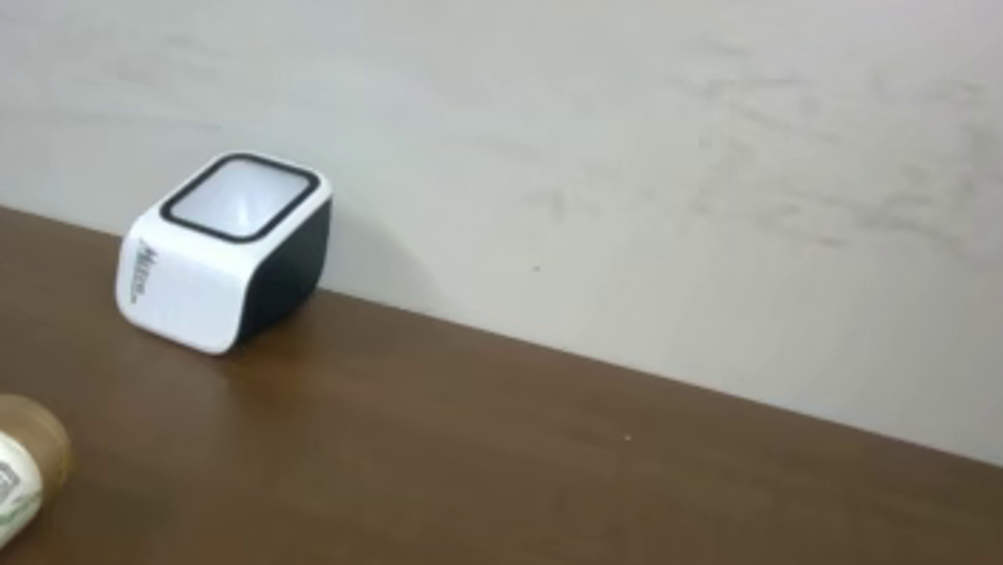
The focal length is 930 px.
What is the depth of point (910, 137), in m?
0.53
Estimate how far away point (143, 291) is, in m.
0.55
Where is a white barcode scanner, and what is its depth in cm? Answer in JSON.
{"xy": [220, 265], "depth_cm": 52.6}
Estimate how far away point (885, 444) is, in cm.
59.5
